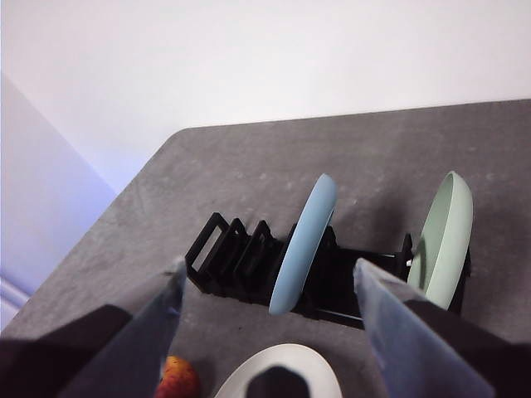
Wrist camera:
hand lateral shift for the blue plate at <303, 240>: 3 centimetres right
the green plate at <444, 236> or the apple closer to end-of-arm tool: the green plate
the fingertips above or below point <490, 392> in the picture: above
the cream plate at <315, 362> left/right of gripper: right
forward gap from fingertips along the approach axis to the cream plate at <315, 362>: 24 centimetres
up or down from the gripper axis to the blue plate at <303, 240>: down
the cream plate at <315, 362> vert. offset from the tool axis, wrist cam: 28 centimetres down
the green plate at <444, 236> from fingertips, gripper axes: 15 centimetres right, 8 centimetres down and 17 centimetres forward
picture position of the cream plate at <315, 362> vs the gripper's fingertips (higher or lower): lower
